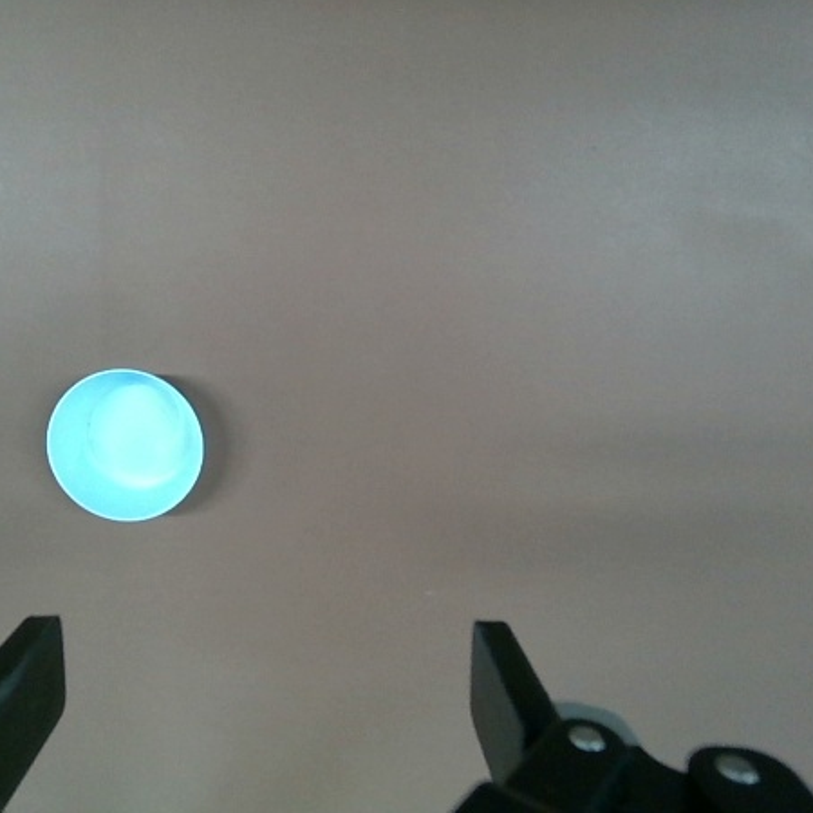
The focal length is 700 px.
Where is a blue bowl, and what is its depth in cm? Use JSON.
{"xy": [125, 438], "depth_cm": 57.5}
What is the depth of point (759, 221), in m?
0.548
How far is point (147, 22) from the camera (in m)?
0.528
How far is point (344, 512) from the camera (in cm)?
58.4
